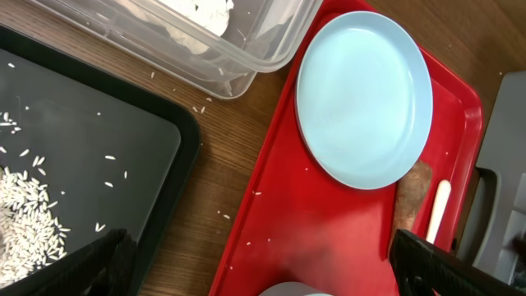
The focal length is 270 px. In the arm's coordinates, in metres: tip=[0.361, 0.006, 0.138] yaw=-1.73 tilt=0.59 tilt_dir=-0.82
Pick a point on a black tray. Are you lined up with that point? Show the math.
Black tray: at (123, 140)
Going straight down, the gripper lands at: (196, 185)
Gap right in the picture ≈ -0.058 m
Gap up in the picture ≈ 0.038 m
Picture right, in the arm's axes = (cos(yaw), sin(yaw)) = (cos(-1.73), sin(-1.73)) = (-0.159, -0.987)
Picture up, in the arm's axes = (-sin(yaw), cos(yaw)) = (0.987, -0.159)
Move = gap right × picture right + gap up × picture up = -0.058 × (-0.159, -0.987) + 0.038 × (0.987, -0.159) = (0.047, 0.051) m
Target = tip + move = (0.361, 0.006) + (0.047, 0.051) = (0.408, 0.057) m
Length of the move = √(0.047² + 0.051²) = 0.069 m
Lined up (within 0.02 m)? 0.069 ≥ 0.02, so no
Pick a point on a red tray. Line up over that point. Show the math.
Red tray: at (279, 205)
Going straight down, the gripper lands at: (196, 185)
Gap right in the picture ≈ 0.079 m
Gap up in the picture ≈ -0.023 m
Picture right, in the arm's axes = (cos(yaw), sin(yaw)) = (cos(-1.73), sin(-1.73)) = (-0.159, -0.987)
Picture up, in the arm's axes = (-sin(yaw), cos(yaw)) = (0.987, -0.159)
Move = gap right × picture right + gap up × picture up = 0.079 × (-0.159, -0.987) + (-0.023) × (0.987, -0.159) = (-0.035, -0.074) m
Target = tip + move = (0.361, 0.006) + (-0.035, -0.074) = (0.326, -0.068) m
Length of the move = √((-0.035)² + (-0.074)²) = 0.082 m
Lined up before the move (within 0.02 m)? 0.082 ≥ 0.02, so no
